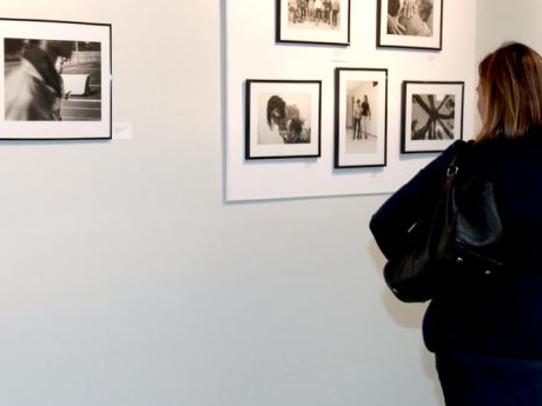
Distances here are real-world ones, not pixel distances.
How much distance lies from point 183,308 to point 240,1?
1401 mm

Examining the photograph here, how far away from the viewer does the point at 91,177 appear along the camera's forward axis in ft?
16.4

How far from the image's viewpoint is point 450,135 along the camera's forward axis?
629 centimetres

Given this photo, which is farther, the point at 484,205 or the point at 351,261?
the point at 351,261

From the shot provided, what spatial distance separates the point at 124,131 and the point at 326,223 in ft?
4.01

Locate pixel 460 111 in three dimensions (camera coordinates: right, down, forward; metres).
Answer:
(0.99, -0.48, 6.33)

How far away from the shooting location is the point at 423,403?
630cm

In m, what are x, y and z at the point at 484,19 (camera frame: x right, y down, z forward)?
(1.14, -0.98, 6.43)

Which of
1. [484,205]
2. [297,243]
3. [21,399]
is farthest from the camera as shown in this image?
[297,243]

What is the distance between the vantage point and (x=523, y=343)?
11.4 feet

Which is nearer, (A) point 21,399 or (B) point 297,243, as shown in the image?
(A) point 21,399

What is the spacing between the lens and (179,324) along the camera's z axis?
17.5 feet

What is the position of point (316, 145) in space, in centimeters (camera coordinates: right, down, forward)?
(22, -27, 575)

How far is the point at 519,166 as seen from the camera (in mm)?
3478

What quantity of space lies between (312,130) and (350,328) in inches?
40.1

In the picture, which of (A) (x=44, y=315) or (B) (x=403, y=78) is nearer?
(A) (x=44, y=315)

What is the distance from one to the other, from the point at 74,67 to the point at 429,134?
207 cm

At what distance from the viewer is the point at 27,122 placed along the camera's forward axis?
4816mm

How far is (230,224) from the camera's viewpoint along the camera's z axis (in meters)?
5.49

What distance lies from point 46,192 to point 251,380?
1.39m

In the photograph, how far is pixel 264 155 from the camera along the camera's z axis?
5570 millimetres

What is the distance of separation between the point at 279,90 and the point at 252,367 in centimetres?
130

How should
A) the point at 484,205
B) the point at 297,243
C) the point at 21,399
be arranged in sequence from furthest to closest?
the point at 297,243 > the point at 21,399 > the point at 484,205
